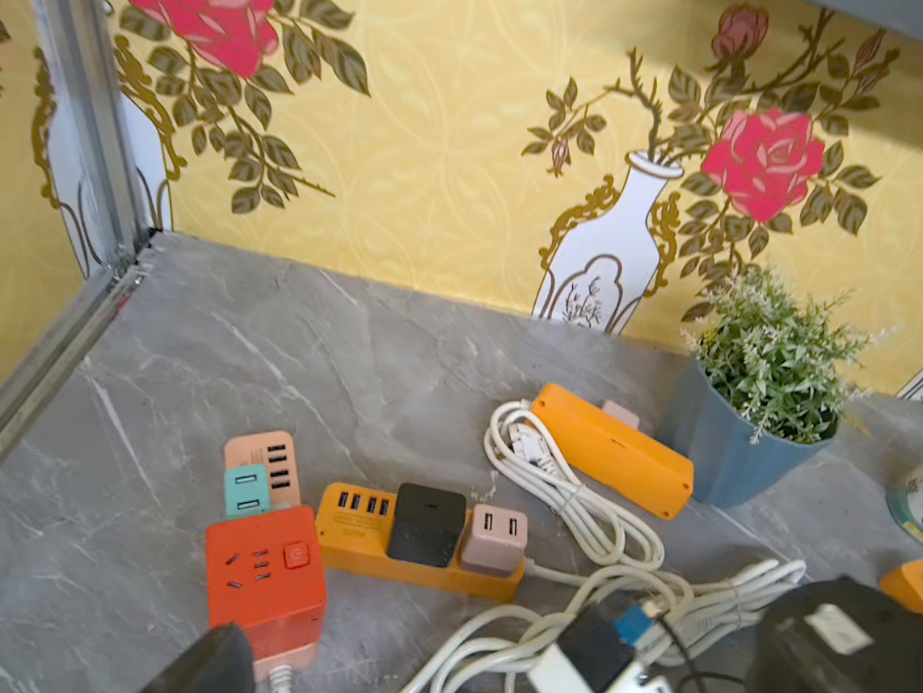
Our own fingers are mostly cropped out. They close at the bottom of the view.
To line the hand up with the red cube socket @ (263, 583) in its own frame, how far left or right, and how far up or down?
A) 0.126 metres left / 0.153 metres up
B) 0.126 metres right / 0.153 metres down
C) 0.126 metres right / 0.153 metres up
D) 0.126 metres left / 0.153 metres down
D) 0.126 metres left / 0.153 metres down

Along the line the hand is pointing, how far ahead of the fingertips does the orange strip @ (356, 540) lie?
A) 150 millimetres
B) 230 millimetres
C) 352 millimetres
B) 230 millimetres

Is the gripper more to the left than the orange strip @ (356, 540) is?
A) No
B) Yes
A) No

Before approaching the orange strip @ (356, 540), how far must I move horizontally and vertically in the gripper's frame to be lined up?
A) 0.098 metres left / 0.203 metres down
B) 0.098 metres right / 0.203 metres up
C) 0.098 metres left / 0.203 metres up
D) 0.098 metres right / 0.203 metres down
A) 0.098 metres left / 0.203 metres down

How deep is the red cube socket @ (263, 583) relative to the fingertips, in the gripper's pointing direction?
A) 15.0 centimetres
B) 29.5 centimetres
A) 15.0 centimetres

